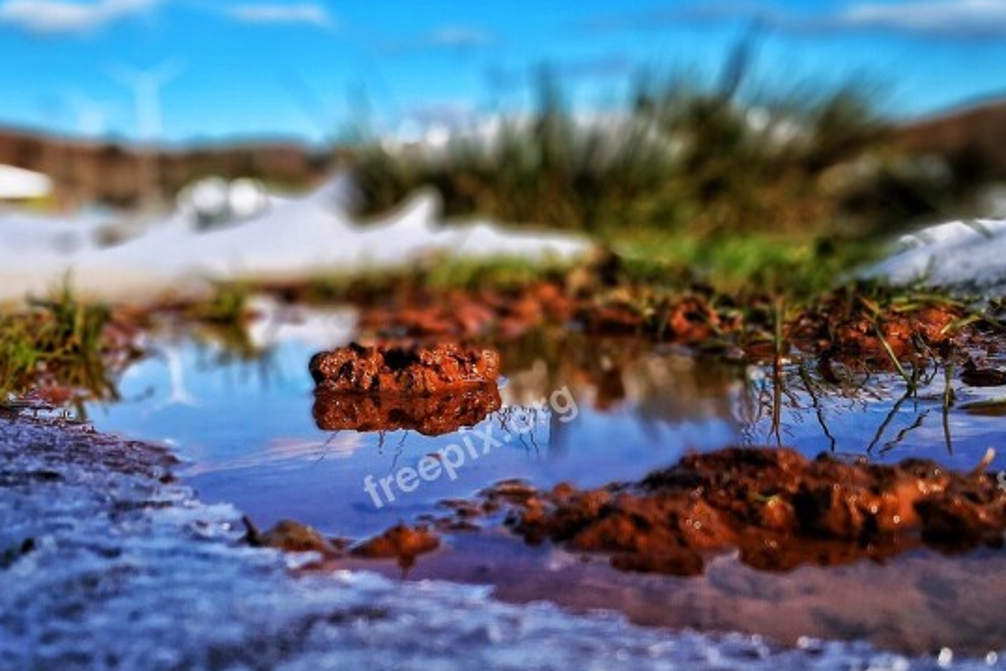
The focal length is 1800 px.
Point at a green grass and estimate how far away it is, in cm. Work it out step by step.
Pixel: (666, 161)
Edge pixels: (358, 167), (885, 156)
Span in pixels = √((885 - 358)² + (167 - 156)²) = 527 px
True span ≈ 100.0 cm
Depth = focal length · true span / span in pixels = 1800 · 100.0 / 527 = 341.6 cm
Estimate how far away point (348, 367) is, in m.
1.628
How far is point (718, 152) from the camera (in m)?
3.434
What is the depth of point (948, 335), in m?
1.688
